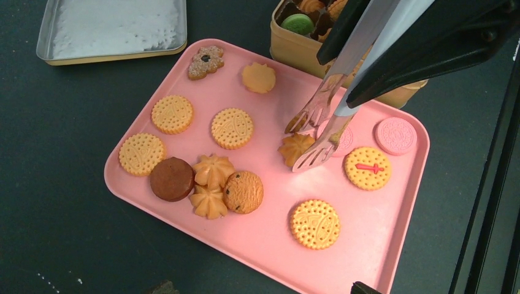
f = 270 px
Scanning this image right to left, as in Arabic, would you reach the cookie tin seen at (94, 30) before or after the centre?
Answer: After.
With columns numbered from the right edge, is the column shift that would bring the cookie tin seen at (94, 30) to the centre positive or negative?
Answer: Negative.
